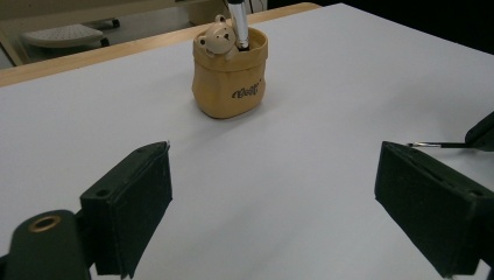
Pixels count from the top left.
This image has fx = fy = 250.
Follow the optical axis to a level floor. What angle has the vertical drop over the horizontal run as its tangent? 45 deg
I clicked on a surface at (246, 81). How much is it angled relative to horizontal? 84 deg
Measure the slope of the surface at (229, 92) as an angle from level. 84 deg
